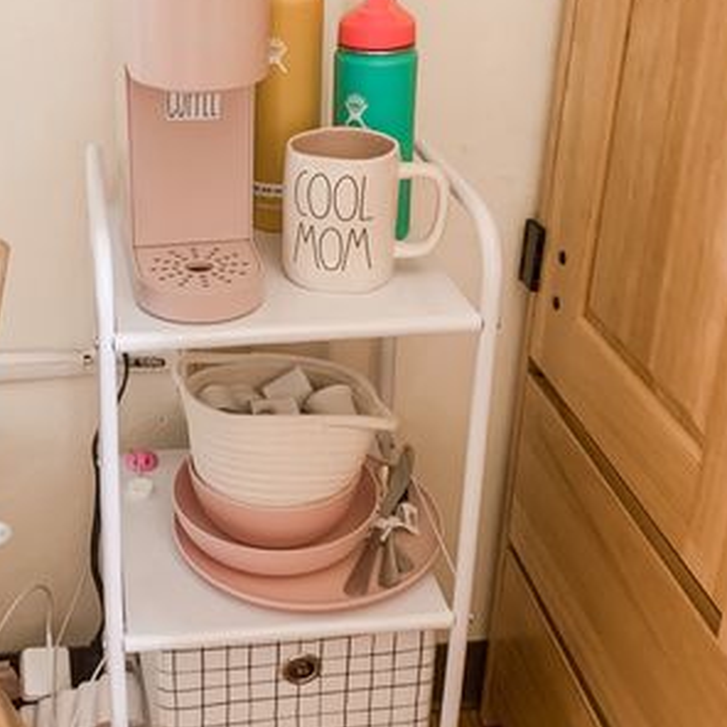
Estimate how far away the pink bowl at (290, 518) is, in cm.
119.8
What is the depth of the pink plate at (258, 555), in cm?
120.6
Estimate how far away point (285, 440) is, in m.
1.151
